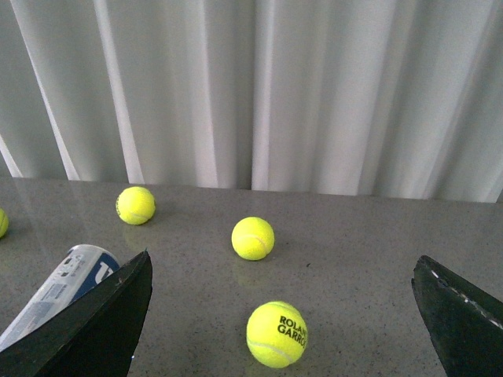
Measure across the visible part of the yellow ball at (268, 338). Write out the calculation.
Physical size ≈ 6.6 cm
Edge pixels: (249, 348), (303, 320)
Size in pixels = √((303 − 249)² + (348 − 320)²) = 61 px
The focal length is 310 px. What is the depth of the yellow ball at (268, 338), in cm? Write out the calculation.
Distance from the camera = focal length × physical size ÷ size in pixels = 310 × 6.6 ÷ 61 = 33.5 cm
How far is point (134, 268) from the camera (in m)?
0.088
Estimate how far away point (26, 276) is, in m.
0.462
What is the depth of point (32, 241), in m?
0.533
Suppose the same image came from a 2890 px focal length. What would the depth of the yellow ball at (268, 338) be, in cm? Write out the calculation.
Distance from the camera = focal length × physical size ÷ size in pixels = 2890 × 6.6 ÷ 61 = 312.7 cm
